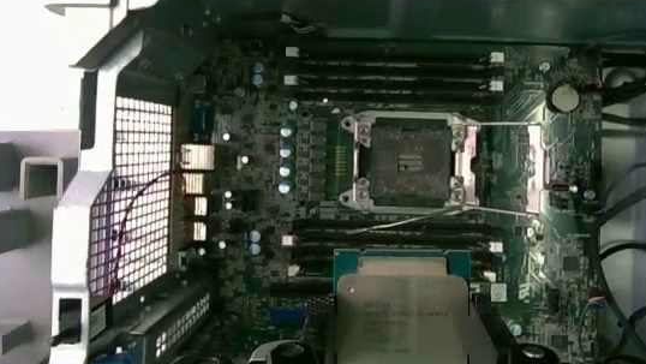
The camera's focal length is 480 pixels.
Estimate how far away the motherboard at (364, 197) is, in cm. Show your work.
True size ≈ 29.6 cm
Edge pixels: (186, 192), (597, 204)
Size in pixels = √((597 - 186)² + (204 - 192)²) = 411 px
Depth = focal length · true size / size in pixels = 480 · 29.6 / 411 = 34.6 cm
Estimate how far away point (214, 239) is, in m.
0.350
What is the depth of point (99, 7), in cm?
21.0
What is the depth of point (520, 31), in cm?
32.6
